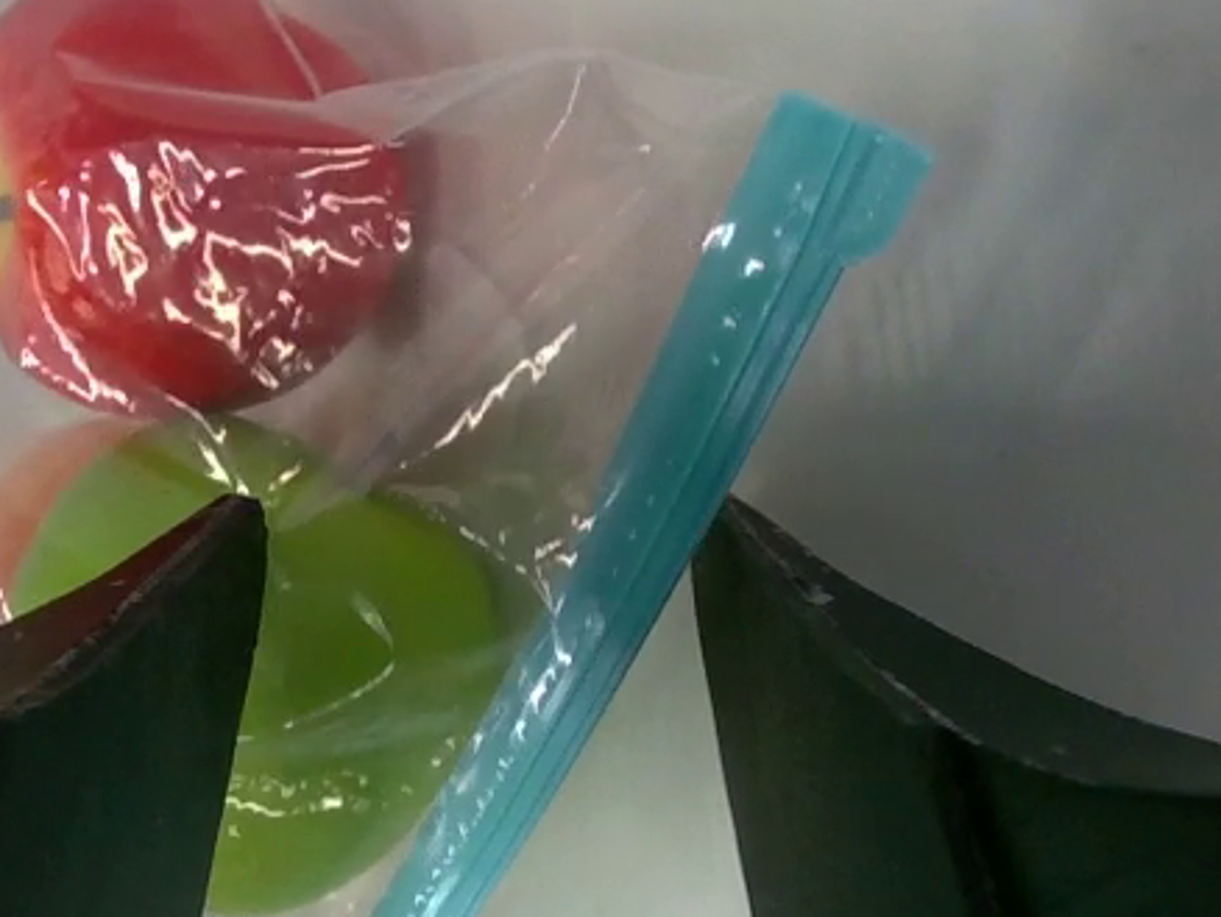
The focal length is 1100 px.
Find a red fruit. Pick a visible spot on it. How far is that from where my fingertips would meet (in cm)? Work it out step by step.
Where the fingertips would meet: pixel (477, 514), depth ≈ 14.9 cm
Red fruit: pixel (179, 238), depth ≈ 16.8 cm
Forward = object depth - fingertip depth = 16.8 - 14.9 = 1.9 cm
Right of the fingertips ≈ -4.6 cm
Down from the fingertips ≈ -4.0 cm
Straight-line distance = sqrt(forward^2 + right^2 + down^2) = sqrt(1.9^2 + (-4.6)^2 + (-4.0)^2) = 6.4 cm
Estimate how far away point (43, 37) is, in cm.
17.3
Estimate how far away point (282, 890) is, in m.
0.15
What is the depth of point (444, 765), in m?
0.15
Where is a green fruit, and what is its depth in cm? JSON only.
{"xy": [377, 670], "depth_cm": 15.0}
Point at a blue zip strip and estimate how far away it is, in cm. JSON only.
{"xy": [829, 182], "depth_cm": 10.5}
